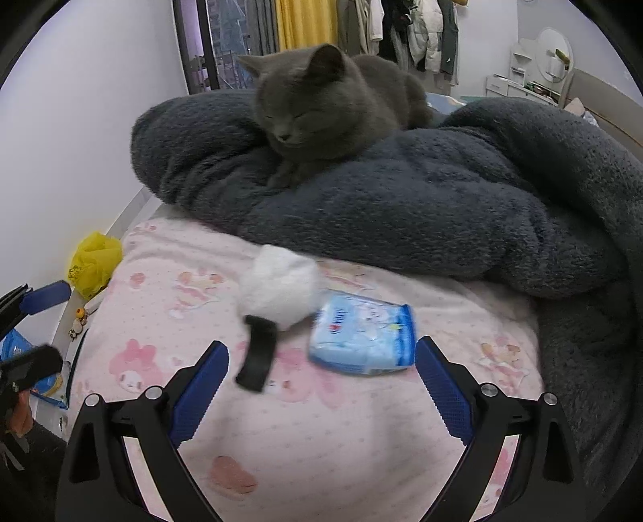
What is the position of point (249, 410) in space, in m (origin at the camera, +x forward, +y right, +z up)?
(0.139, -0.047, -0.092)

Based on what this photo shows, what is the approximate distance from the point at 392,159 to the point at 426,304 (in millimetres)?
136

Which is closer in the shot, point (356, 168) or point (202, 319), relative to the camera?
point (202, 319)

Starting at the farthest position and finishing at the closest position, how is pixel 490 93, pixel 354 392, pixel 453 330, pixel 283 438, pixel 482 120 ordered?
pixel 490 93, pixel 482 120, pixel 453 330, pixel 354 392, pixel 283 438

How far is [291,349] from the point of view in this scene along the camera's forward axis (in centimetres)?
17.3

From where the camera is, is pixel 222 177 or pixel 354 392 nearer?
pixel 354 392

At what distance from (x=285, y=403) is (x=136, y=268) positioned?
0.744ft

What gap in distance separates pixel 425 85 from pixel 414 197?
2129 millimetres

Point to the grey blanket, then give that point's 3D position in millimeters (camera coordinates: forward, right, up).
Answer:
(441,209), at (171, 93, 48)

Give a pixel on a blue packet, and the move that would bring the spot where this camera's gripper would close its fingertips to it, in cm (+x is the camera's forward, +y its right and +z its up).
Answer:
(364,341), offset (2.6, 2.7, -0.9)

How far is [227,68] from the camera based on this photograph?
63.23 inches

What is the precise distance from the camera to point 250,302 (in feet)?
0.536

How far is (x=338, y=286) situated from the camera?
21.0 centimetres

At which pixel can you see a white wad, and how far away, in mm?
(277, 288), 161 mm

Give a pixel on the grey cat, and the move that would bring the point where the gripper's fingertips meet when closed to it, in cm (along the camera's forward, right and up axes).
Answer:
[321, 104], offset (4.2, -0.1, 17.4)

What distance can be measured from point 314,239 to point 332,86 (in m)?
0.136

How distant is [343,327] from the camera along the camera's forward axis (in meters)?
0.164

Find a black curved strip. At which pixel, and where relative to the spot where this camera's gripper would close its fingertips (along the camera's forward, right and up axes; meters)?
(257, 355), offset (0.033, -0.046, -0.023)

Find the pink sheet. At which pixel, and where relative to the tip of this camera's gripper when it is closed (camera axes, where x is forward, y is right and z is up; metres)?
(321, 454), offset (-0.010, -0.001, -0.074)

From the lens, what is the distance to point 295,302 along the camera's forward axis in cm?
16.2

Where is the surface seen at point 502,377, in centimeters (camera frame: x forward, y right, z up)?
(13.9, 13.9, -8.2)

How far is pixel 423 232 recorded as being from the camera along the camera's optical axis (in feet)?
0.583

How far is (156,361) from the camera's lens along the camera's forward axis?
15.6cm
